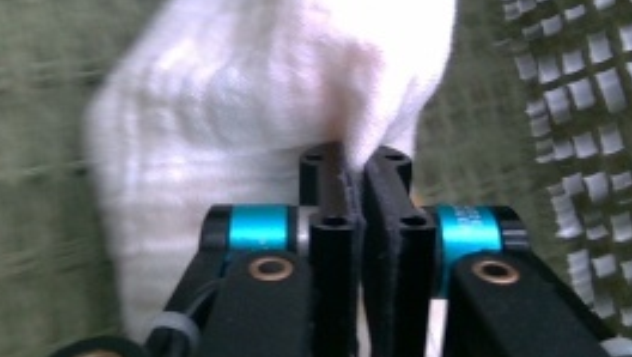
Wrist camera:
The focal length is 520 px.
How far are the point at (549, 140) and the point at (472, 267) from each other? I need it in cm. 11.7
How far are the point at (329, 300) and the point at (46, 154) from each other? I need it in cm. 8.3
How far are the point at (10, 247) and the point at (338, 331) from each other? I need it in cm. 8.2
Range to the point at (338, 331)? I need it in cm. 8.3
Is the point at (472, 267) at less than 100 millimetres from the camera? yes
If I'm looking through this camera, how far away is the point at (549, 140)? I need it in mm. 173
